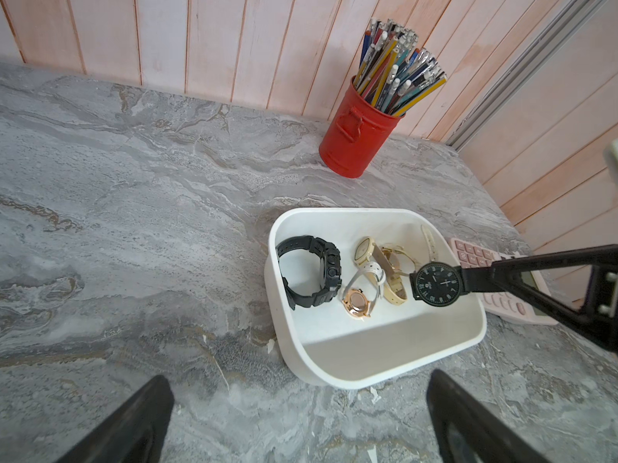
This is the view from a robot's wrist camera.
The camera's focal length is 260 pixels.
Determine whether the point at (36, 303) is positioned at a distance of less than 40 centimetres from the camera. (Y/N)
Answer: Y
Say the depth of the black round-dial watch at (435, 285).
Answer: 24.5 centimetres
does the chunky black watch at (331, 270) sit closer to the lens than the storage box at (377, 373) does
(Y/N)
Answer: N
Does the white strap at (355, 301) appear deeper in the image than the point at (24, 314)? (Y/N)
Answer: Y
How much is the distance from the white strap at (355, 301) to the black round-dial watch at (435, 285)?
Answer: 9.2 centimetres
